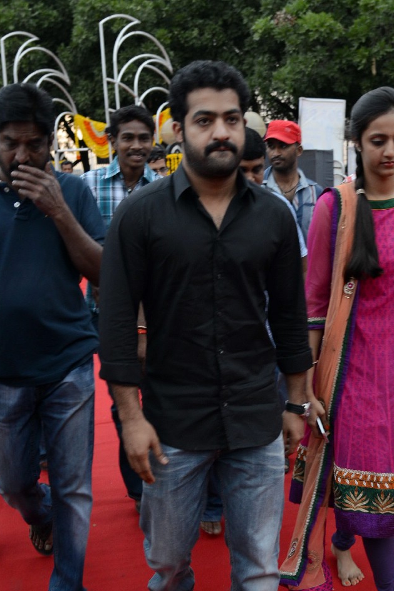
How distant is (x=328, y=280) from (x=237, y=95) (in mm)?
782

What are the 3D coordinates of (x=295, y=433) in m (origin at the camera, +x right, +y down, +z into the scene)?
(0.33, 0.47, 2.53)

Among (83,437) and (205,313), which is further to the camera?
(83,437)

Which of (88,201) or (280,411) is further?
(88,201)

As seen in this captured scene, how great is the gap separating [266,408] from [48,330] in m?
0.95

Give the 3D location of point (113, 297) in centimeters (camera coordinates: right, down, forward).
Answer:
(-24, 1, 229)

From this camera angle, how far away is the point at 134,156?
13.9 feet

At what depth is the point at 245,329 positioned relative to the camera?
2.34m

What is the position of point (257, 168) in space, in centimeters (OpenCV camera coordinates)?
(31, -65, 399)

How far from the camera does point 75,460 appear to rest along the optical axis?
115 inches

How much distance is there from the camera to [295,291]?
246 cm

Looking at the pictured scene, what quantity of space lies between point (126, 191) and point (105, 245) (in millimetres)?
2106

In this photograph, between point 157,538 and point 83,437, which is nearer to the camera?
point 157,538

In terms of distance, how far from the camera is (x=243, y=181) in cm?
240

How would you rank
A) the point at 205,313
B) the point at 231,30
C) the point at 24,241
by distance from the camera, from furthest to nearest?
the point at 231,30 → the point at 24,241 → the point at 205,313

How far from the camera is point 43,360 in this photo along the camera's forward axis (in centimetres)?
288

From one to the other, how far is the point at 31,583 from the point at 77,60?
19871 millimetres

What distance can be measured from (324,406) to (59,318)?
1.04 metres

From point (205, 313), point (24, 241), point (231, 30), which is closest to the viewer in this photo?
point (205, 313)

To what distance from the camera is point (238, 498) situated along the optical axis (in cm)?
238

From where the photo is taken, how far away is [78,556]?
9.55ft

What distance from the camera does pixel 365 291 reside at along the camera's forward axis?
2.68 metres

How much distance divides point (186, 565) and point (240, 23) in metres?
19.6
